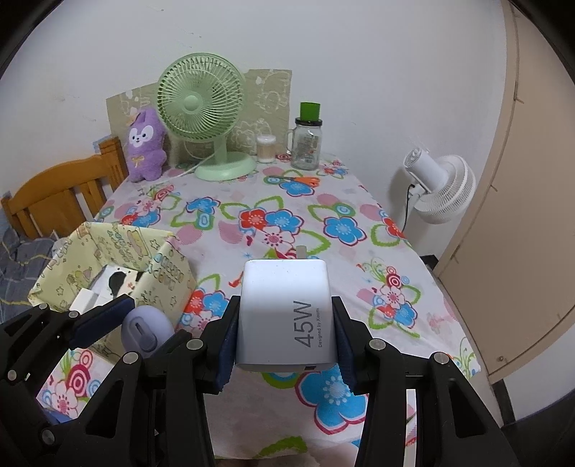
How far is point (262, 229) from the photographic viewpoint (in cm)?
38.4

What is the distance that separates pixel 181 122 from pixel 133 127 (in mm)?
242

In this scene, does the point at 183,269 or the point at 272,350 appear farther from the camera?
the point at 183,269

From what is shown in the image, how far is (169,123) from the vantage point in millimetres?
401

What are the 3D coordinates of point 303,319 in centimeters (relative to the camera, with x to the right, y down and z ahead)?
(0.8, 3.3, 9.6)

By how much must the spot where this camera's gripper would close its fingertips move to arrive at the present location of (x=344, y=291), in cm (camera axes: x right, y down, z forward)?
(8.0, 2.6, 16.4)

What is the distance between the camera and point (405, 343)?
0.758ft

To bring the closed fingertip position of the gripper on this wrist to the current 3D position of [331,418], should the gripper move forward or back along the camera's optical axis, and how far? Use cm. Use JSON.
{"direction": "forward", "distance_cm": 4.3}

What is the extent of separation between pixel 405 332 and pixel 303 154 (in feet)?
1.57

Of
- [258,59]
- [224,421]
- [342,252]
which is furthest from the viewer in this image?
[258,59]

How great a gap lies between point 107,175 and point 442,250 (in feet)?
5.75

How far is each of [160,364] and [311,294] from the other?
0.07 m

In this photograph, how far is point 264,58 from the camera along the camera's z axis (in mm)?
457

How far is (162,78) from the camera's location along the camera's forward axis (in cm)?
31.4

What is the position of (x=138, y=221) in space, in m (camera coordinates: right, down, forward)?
(-0.313, -0.054, 0.395)

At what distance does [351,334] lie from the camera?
0.08 meters

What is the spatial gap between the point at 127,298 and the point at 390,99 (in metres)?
0.85

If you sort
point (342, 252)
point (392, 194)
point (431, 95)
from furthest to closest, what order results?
point (392, 194) > point (431, 95) > point (342, 252)

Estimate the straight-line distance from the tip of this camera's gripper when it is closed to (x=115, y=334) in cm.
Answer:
14.6

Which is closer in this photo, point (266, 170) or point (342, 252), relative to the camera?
point (342, 252)

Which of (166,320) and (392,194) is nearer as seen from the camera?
(166,320)

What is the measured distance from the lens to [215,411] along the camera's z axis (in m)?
0.17

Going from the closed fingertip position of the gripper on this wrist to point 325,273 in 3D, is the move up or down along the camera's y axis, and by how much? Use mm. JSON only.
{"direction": "up", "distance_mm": 22}

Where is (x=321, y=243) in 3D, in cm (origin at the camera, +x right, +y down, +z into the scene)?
(5.9, -0.4, 36.2)

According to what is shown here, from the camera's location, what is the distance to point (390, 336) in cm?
24.0

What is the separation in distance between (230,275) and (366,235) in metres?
0.25

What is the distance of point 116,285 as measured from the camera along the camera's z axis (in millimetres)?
236
